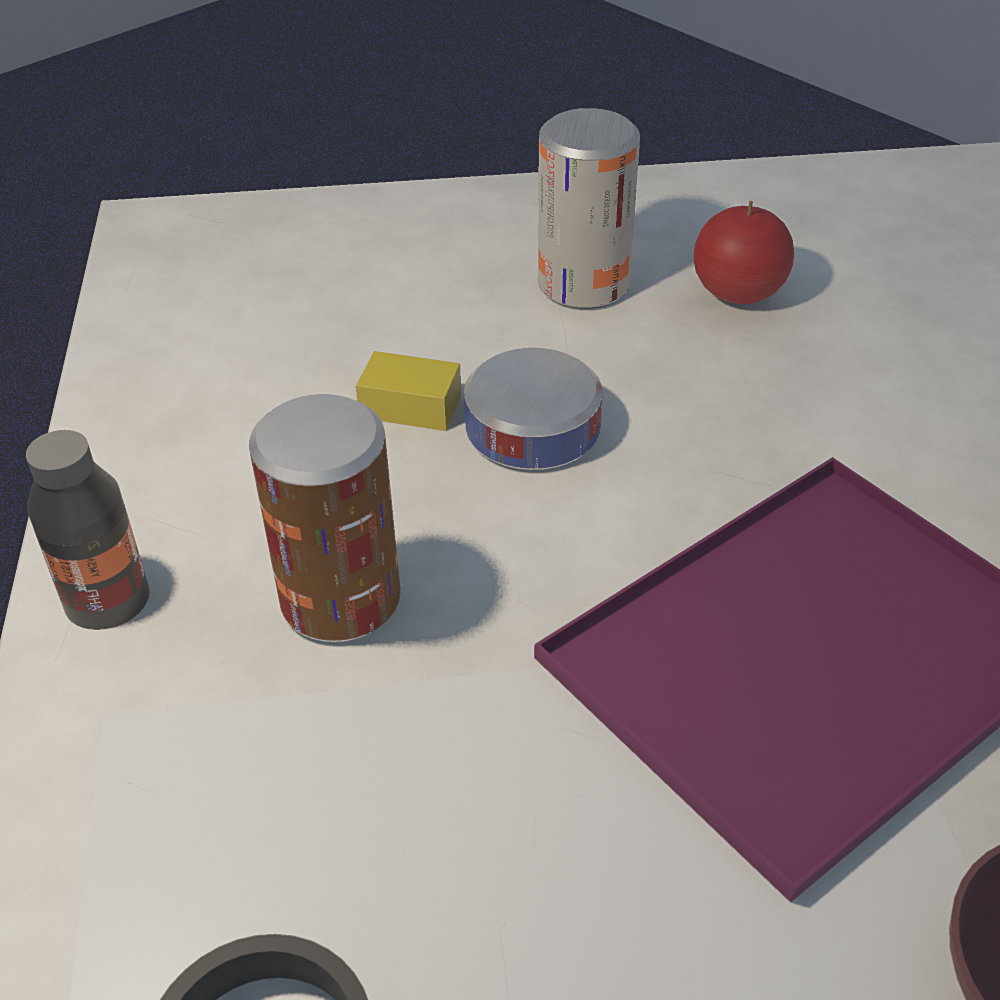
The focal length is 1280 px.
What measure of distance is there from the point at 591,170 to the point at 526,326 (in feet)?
0.391

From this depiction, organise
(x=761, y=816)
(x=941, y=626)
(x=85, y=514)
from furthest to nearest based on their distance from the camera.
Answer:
(x=941, y=626) → (x=85, y=514) → (x=761, y=816)

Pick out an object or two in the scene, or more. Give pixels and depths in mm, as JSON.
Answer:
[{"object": "tray", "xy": [797, 669], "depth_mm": 660}, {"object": "bottle", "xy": [84, 533], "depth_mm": 642}]

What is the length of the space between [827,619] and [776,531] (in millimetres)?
69

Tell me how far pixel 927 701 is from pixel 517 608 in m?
0.217

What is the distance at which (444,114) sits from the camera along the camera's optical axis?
10.036ft

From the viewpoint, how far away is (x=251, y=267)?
94.3 cm

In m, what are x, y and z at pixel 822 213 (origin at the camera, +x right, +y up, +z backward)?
(0.249, 0.221, -0.987)

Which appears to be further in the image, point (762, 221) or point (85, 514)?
point (762, 221)

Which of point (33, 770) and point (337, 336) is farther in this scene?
point (337, 336)

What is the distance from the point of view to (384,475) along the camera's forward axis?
2.061ft

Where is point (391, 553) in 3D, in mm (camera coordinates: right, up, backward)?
(-56, -28, -665)

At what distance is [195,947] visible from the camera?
55.7cm

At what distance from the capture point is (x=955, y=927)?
20.35 inches

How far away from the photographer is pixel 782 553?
2.364ft

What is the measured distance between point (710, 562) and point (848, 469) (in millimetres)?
111

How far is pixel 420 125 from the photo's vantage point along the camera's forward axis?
3.021 m

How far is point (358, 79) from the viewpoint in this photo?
319.9cm
